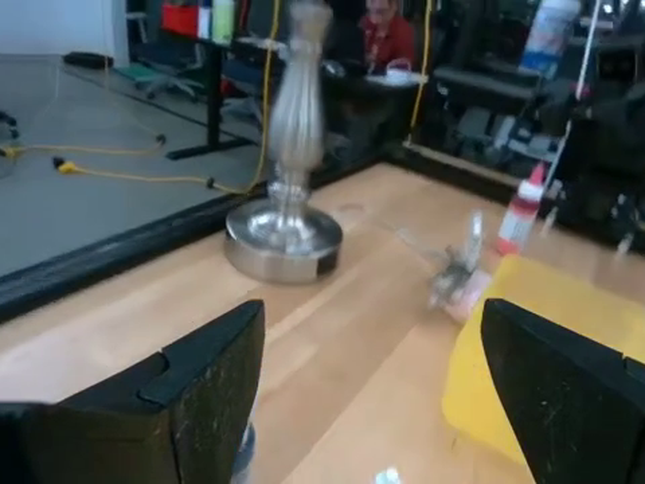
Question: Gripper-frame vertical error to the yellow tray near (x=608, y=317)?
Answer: Down by 5.1 in

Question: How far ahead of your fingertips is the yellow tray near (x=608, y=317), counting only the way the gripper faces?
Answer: 9.2 in

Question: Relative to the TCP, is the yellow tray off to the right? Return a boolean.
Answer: True

